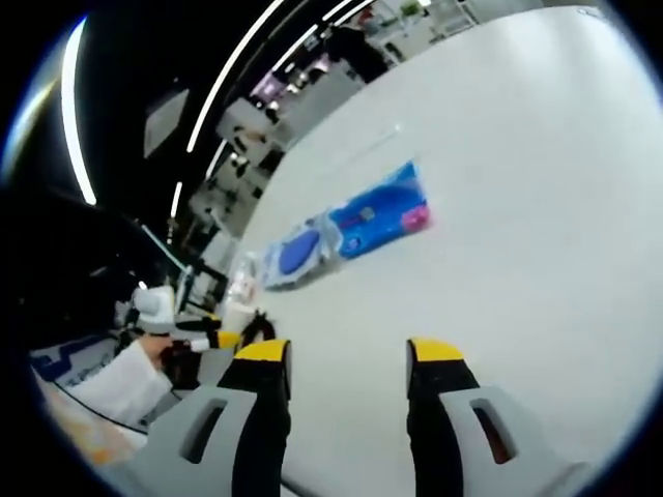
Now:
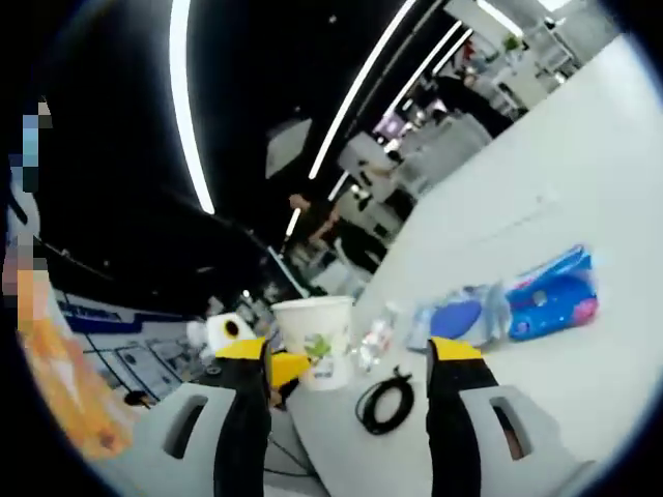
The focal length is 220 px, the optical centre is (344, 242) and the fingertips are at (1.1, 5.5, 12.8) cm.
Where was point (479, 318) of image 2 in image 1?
[316, 245]
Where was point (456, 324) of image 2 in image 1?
[298, 256]
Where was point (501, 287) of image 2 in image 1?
[329, 210]
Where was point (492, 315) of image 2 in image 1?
[324, 238]
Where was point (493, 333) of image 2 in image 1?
[322, 253]
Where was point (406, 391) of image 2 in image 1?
[266, 329]
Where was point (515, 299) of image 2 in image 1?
[342, 219]
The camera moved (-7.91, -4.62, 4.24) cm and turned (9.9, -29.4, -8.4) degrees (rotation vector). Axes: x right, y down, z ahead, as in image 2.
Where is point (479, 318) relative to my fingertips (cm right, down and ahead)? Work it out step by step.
In image 1: (316, 245)
Lens distortion: too large to triangulate
Depth by eye ≈ 26.9 cm
Right of the camera ≈ 20.2 cm
Down from the camera ≈ 11.4 cm
From the fingertips = (right, down, depth) - fingertips = (20.2, 11.4, 26.9) - (1.1, 5.5, 12.8) = (19.1, 5.9, 14.1) cm
Between the fingers? no
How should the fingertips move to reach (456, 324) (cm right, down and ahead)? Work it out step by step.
In image 1: (298, 256)
Lens distortion: too large to triangulate
Depth by eye ≈ 30.0 cm
Right of the camera ≈ 17.9 cm
Down from the camera ≈ 13.2 cm
From the fingertips = (right, down, depth) - fingertips = (17.9, 13.2, 30.0) - (1.1, 5.5, 12.8) = (16.8, 7.7, 17.2) cm
Between the fingers? no
